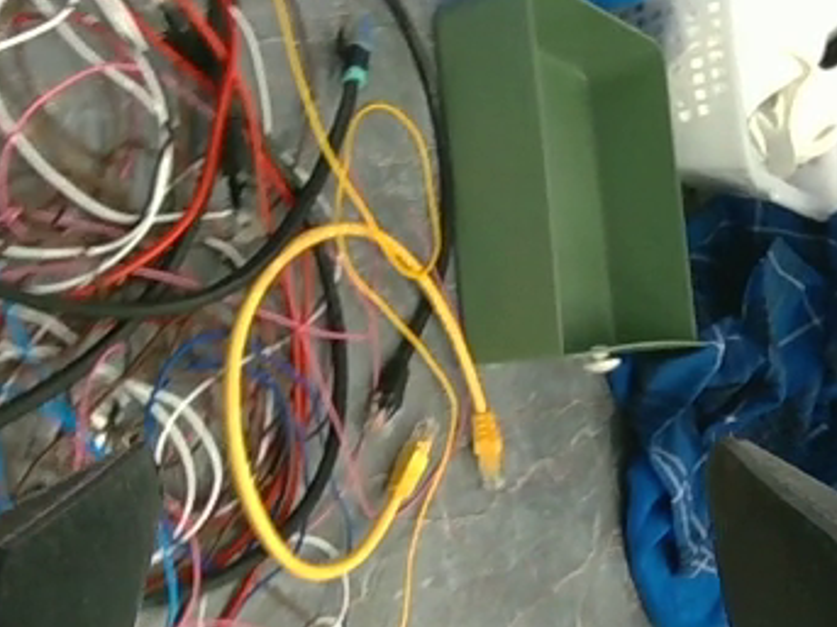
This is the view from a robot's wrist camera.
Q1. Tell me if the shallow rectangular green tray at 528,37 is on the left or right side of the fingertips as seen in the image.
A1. right

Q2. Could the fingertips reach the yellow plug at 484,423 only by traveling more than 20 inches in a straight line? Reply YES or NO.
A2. NO

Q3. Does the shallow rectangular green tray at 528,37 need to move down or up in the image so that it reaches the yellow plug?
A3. down

